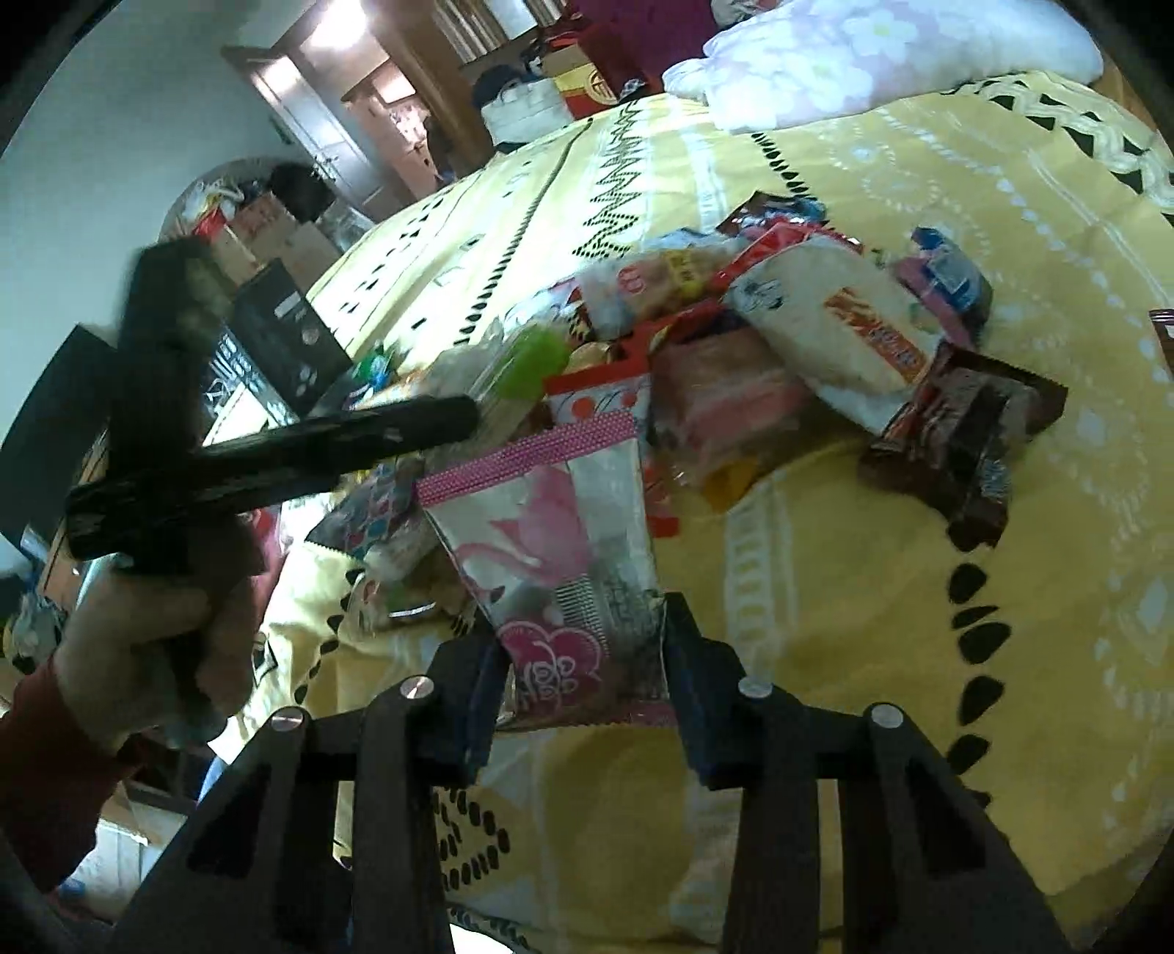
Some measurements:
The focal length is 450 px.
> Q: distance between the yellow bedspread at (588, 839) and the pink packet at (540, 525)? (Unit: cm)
11.5 cm.
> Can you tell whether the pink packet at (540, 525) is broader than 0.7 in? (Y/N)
Y.
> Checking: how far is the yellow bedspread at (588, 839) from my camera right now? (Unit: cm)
12.0 cm.
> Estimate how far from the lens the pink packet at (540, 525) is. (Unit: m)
0.095 m.
